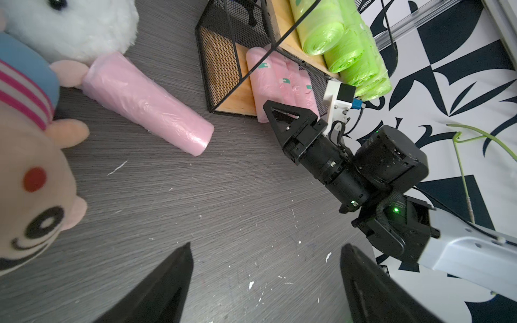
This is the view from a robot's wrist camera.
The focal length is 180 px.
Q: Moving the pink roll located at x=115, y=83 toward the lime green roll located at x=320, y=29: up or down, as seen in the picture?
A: Up.
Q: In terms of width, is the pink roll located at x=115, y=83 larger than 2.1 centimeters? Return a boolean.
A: True
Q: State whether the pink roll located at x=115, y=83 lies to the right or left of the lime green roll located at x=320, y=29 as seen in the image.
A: Left.
